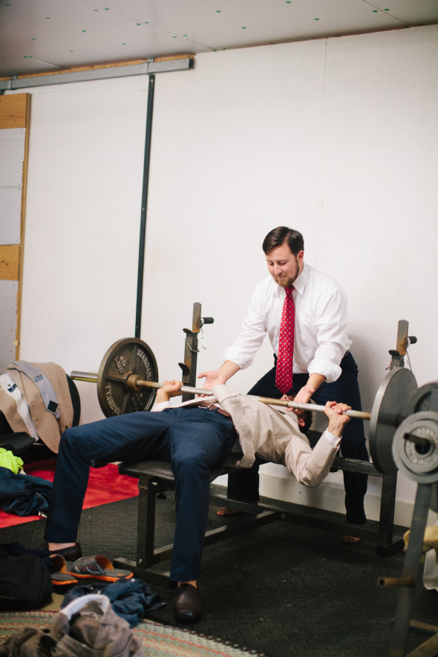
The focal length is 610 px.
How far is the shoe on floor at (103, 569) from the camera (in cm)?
254.3
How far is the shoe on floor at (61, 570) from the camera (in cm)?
249.0
